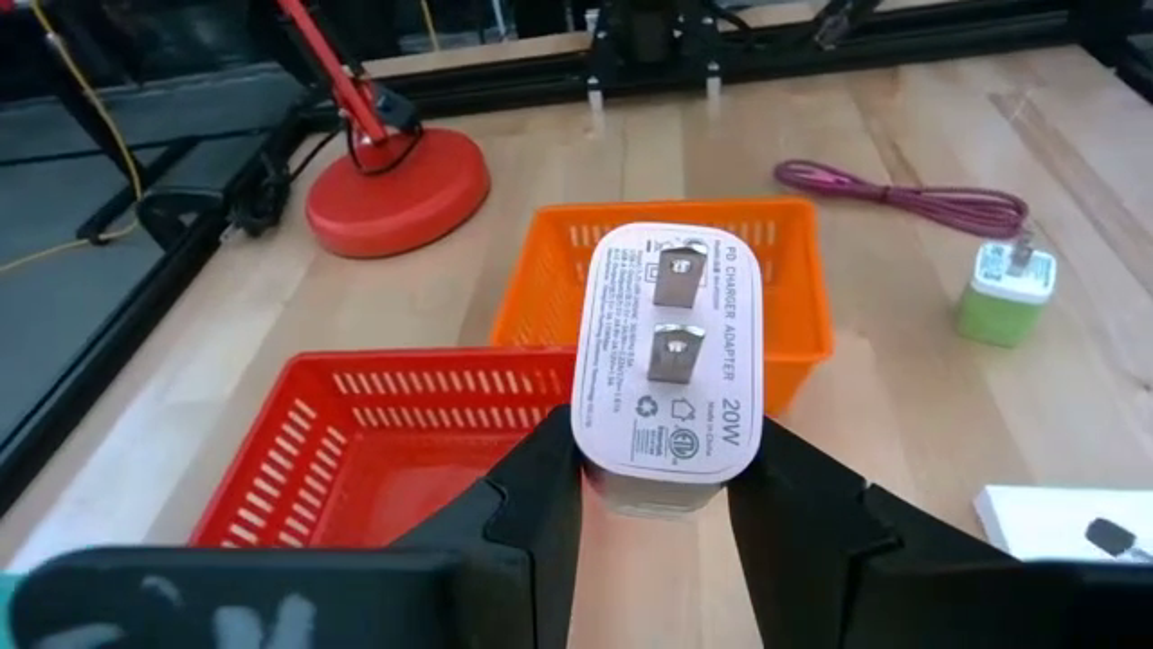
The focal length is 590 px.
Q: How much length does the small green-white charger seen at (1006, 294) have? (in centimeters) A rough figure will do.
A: 6 cm
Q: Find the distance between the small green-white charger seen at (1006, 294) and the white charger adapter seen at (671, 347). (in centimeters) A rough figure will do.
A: 27 cm
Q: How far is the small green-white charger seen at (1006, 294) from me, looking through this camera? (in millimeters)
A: 274 mm
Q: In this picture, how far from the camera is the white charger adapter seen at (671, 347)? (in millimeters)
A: 84 mm
